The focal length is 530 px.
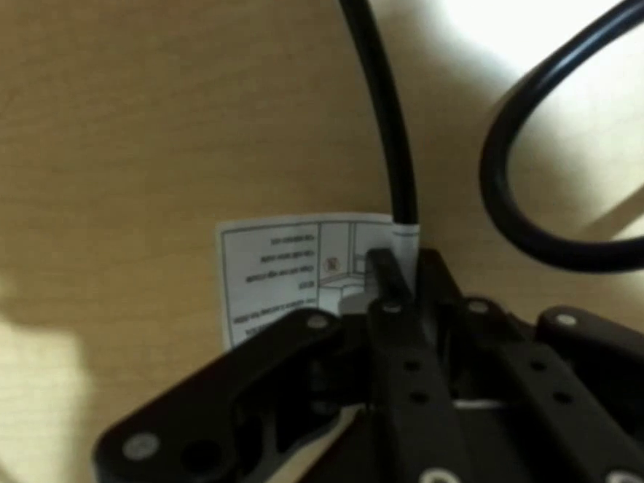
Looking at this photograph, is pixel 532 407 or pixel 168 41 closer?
pixel 532 407

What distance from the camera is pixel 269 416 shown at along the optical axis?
10.6cm

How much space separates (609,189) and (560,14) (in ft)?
0.178

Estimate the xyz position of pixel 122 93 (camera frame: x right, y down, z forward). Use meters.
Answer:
(-0.065, -0.049, 0.174)

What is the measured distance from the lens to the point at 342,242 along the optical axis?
0.566 ft

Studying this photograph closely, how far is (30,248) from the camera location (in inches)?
7.33

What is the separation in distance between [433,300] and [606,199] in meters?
0.068

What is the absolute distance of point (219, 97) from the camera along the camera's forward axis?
0.560 feet

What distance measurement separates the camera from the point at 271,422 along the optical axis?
10.6 centimetres

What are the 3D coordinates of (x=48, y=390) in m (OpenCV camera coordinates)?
(-0.101, 0.055, 0.195)

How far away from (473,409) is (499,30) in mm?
115

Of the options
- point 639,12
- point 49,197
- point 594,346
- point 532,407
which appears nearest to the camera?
point 532,407

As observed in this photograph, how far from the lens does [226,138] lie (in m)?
0.173

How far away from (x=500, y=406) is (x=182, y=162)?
12.4 cm

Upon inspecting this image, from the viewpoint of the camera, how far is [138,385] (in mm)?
191

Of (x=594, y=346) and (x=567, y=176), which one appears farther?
(x=567, y=176)

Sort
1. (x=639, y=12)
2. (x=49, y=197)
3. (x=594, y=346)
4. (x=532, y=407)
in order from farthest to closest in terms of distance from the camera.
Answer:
1. (x=49, y=197)
2. (x=639, y=12)
3. (x=594, y=346)
4. (x=532, y=407)

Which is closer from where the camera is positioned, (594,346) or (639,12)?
(594,346)

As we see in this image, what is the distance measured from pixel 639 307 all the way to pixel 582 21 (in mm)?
89

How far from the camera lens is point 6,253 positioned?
187 millimetres

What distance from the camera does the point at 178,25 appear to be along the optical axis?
16.8 centimetres

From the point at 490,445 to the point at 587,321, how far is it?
48mm

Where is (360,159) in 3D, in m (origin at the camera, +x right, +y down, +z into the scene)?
(0.012, -0.026, 0.170)
